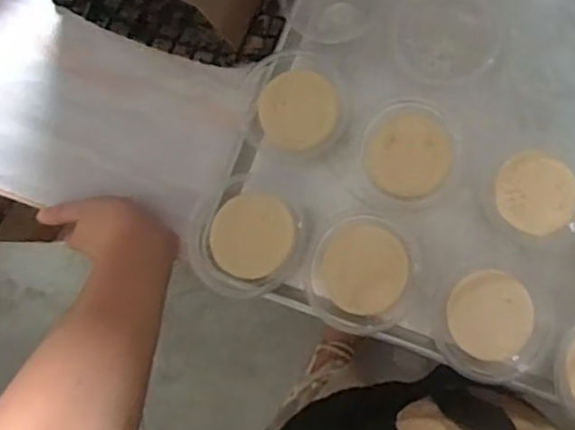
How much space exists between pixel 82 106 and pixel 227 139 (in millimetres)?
157

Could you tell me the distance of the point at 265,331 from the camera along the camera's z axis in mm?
1328

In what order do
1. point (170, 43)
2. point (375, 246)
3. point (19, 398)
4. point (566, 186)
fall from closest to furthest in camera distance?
1. point (19, 398)
2. point (566, 186)
3. point (375, 246)
4. point (170, 43)

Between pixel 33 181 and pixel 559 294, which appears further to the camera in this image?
pixel 33 181

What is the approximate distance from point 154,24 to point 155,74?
0.049 metres

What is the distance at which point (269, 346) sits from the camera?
1.321 m

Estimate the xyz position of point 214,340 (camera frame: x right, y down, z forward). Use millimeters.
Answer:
(-136, 248, 1385)

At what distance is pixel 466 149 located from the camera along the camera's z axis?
546mm

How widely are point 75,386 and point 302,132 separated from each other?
236 millimetres

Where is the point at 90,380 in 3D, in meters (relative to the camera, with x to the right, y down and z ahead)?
(-0.111, 0.093, 0.417)

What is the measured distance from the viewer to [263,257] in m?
0.516

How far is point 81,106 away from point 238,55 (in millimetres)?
167

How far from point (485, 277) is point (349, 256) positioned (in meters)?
0.112

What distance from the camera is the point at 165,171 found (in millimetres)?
608

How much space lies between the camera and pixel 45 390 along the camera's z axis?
40.7 centimetres

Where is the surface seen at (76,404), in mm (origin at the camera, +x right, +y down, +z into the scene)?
(-114, 102, 403)

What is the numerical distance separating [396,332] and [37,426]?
23.9 centimetres

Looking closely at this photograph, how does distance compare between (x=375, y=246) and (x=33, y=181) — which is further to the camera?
(x=33, y=181)

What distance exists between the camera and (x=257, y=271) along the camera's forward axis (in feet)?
1.688

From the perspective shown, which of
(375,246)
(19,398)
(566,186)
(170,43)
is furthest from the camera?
(170,43)

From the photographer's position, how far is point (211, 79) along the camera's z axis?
594 millimetres

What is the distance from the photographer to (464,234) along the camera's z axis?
1.805ft

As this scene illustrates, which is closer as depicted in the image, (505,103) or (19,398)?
(19,398)
